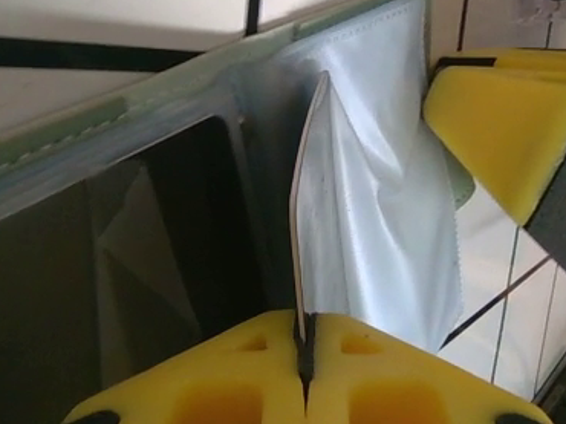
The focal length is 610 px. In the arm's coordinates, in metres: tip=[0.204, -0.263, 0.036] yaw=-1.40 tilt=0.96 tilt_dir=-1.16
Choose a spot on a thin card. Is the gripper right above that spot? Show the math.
Thin card: at (296, 213)
Spot straight below the gripper: (189, 293)
Error right in the picture ≈ 0.017 m
Error up in the picture ≈ 0.012 m
Picture right, in the arm's axes = (cos(yaw), sin(yaw)) = (cos(-1.40), sin(-1.40)) = (0.170, -0.985)
Picture up, in the arm's axes = (-sin(yaw), cos(yaw)) = (0.985, 0.170)
Move = error right × picture right + error up × picture up = 0.017 × (0.170, -0.985) + 0.012 × (0.985, 0.170) = (0.015, -0.015) m
New position = tip + move = (0.204, -0.263) + (0.015, -0.015) = (0.219, -0.278) m
Distance to move = √(0.015² + (-0.015)²) = 0.021 m
Lined up (within 0.02 m)? 0.021 ≥ 0.02, so no
